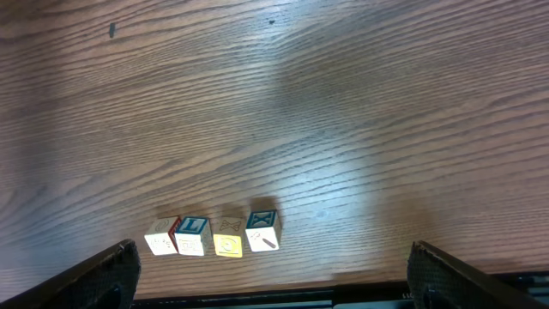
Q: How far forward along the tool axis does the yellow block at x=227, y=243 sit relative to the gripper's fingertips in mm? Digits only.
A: 157
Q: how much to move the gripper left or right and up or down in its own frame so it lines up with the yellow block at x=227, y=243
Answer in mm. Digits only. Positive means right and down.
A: -48, 138
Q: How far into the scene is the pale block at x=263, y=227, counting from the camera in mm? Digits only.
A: 282
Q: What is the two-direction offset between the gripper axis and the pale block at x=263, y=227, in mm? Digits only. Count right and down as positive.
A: -9, 114
